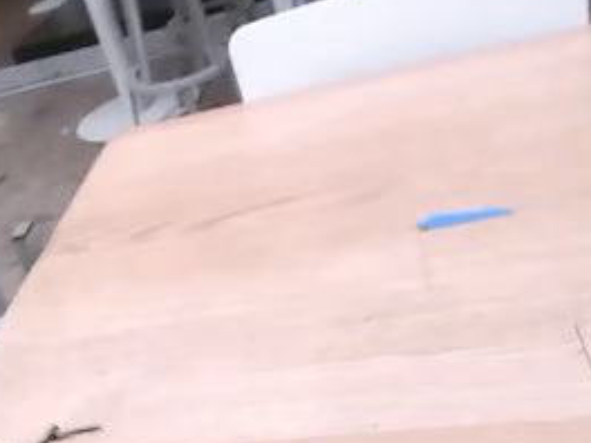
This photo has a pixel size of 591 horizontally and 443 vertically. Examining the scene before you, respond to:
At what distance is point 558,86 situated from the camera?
0.84m

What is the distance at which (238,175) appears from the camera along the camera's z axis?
843 millimetres

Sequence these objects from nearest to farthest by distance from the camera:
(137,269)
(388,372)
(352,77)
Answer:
(388,372)
(137,269)
(352,77)

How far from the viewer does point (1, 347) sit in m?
0.65

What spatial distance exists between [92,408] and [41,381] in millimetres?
69

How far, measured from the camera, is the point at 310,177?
2.612ft

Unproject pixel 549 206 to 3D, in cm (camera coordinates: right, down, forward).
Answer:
(20.1, -1.1, 65.3)

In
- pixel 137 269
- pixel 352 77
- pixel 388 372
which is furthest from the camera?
pixel 352 77

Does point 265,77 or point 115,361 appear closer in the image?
point 115,361

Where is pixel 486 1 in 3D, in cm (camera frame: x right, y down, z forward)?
(22.5, -26.3, 97.6)

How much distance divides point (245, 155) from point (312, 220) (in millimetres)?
197

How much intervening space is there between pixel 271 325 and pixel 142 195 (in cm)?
33.0

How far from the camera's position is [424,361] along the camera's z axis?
523 millimetres

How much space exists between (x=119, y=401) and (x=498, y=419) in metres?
0.26

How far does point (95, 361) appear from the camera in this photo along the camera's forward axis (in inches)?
23.64

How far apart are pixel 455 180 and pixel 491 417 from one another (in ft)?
0.98

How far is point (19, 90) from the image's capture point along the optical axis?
11.686 ft

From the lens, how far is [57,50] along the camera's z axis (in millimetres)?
3496

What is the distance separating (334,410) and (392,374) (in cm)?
4.8

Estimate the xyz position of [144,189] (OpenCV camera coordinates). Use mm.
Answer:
(-175, -39, 872)

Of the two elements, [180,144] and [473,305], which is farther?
[180,144]

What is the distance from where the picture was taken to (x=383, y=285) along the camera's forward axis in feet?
1.99
